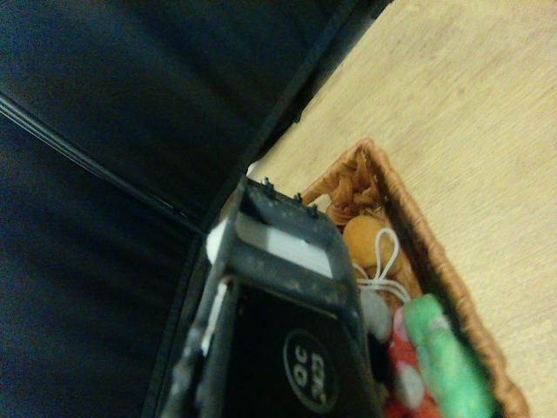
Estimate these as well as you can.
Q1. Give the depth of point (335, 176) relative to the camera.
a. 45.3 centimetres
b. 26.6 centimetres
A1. b. 26.6 centimetres

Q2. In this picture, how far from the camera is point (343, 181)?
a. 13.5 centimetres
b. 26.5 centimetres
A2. b. 26.5 centimetres

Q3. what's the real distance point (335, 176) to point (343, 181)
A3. 0.9 centimetres

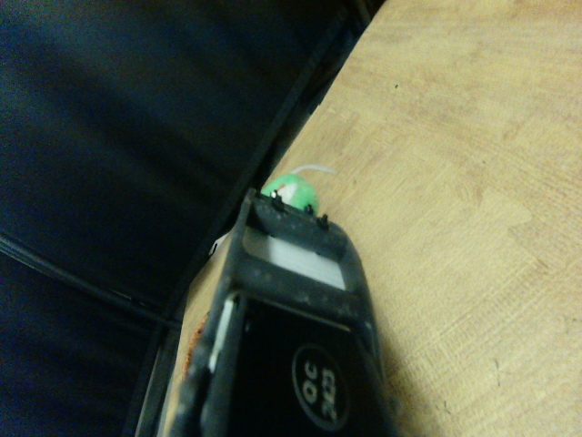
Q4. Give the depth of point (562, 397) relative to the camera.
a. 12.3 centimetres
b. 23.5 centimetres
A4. a. 12.3 centimetres

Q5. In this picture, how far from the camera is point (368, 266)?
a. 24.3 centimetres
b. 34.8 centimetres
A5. a. 24.3 centimetres

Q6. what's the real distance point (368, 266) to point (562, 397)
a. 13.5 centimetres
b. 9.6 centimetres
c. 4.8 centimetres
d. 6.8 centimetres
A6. a. 13.5 centimetres

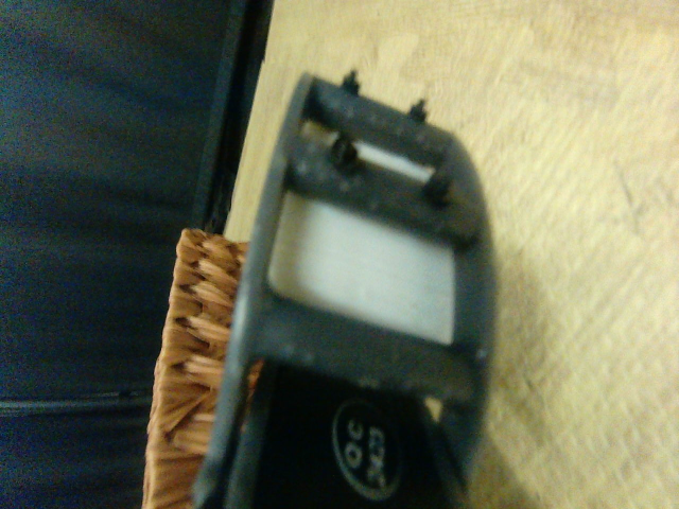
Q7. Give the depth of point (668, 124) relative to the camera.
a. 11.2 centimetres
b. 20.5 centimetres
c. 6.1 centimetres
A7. c. 6.1 centimetres

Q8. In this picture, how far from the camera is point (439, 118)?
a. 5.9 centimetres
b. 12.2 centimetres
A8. b. 12.2 centimetres

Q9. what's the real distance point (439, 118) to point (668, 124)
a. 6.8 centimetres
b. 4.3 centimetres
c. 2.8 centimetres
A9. a. 6.8 centimetres

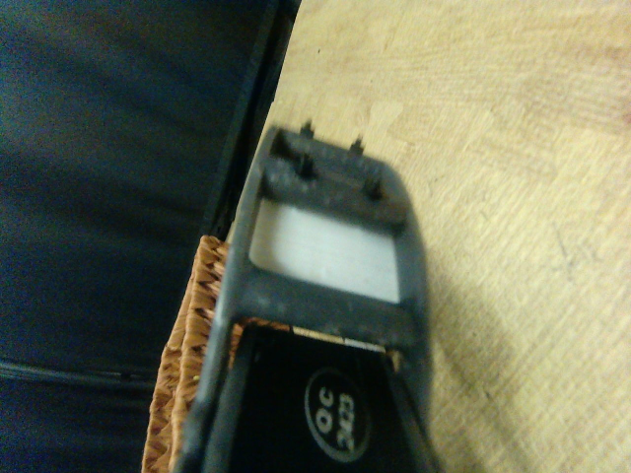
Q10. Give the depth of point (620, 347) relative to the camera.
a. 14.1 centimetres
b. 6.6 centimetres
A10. b. 6.6 centimetres

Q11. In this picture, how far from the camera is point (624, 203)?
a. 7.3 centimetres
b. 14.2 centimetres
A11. a. 7.3 centimetres

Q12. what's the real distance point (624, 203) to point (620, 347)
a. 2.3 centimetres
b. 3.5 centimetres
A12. b. 3.5 centimetres

